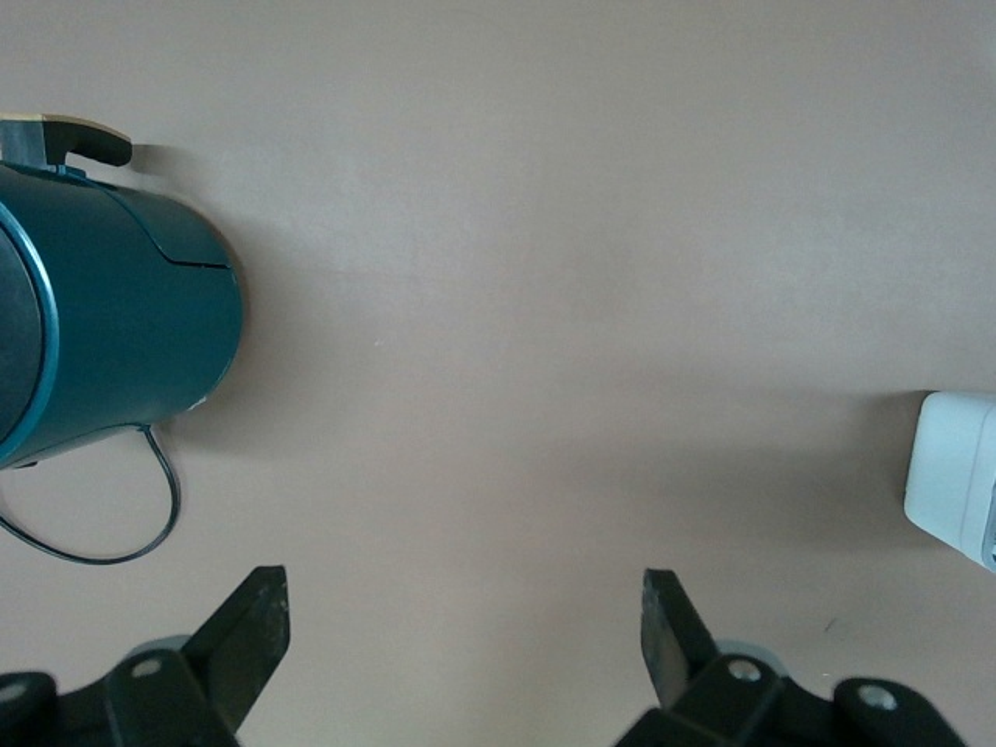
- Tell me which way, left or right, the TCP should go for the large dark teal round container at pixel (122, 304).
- left
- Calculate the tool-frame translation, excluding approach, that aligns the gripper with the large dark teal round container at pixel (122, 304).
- left by 0.259 m and up by 0.093 m
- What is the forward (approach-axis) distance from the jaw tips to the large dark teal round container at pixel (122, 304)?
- 0.267 m
